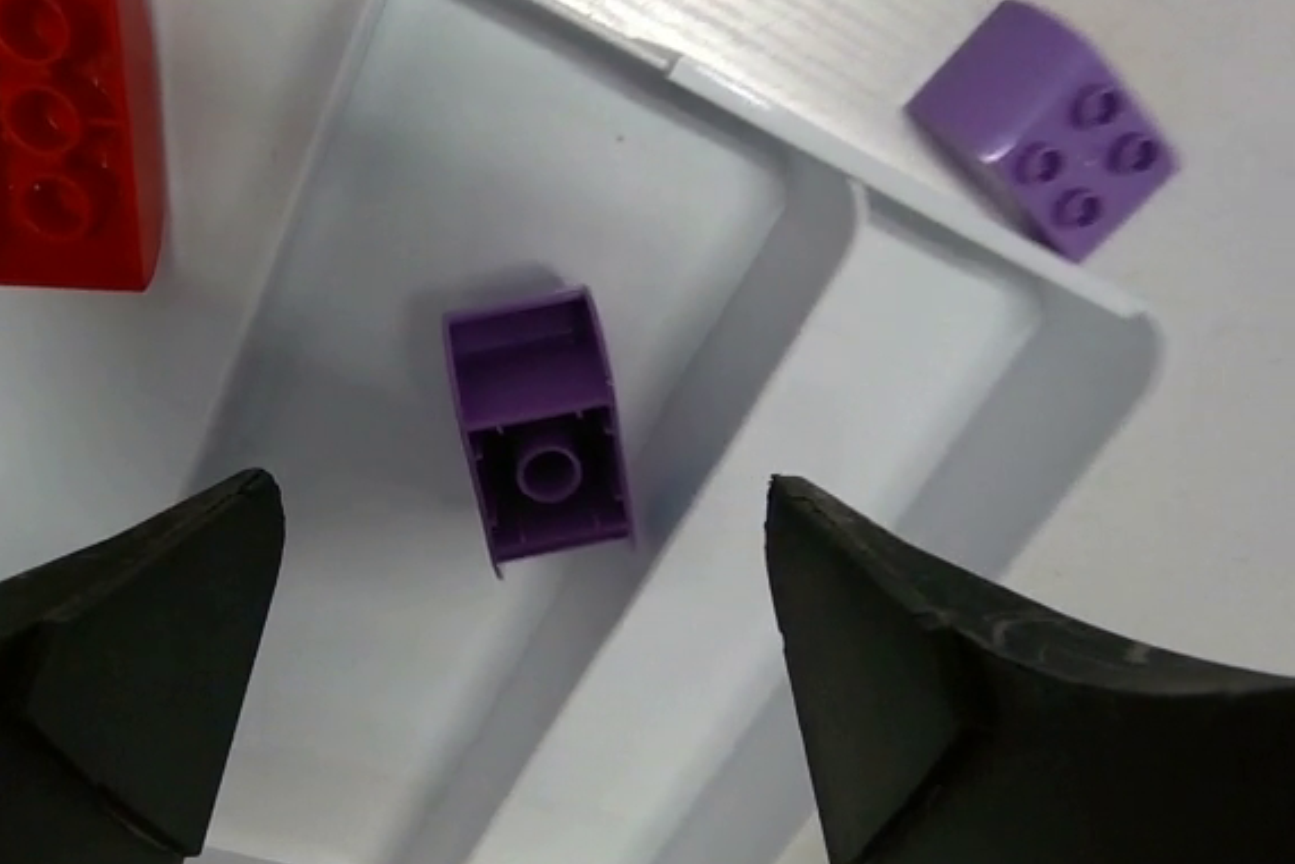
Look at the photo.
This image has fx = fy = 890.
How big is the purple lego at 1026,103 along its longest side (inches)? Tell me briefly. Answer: About 2.2 inches, I think.
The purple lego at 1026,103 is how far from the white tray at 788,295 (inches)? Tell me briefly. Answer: Just about 2.6 inches.
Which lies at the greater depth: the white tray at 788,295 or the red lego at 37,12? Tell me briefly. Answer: That's the white tray.
